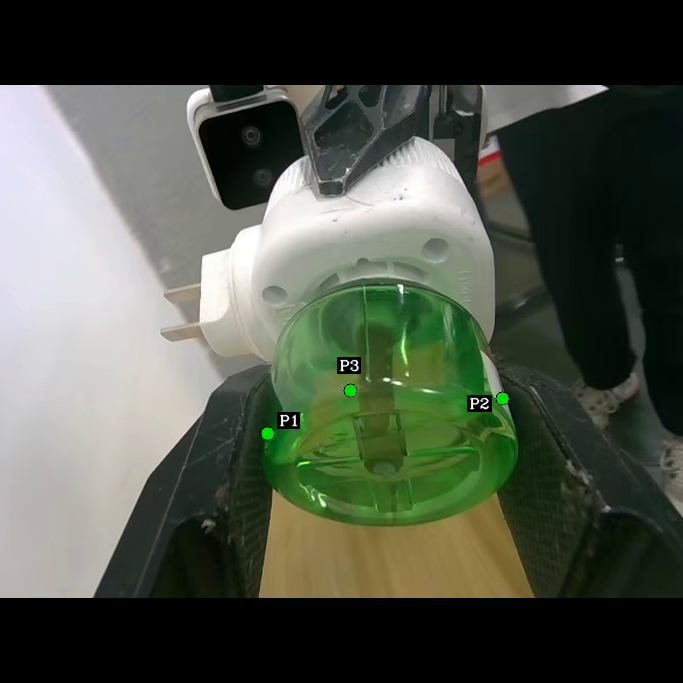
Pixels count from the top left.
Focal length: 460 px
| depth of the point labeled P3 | 71mm |
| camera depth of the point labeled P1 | 79mm |
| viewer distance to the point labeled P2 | 75mm |
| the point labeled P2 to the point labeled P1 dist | 40mm |
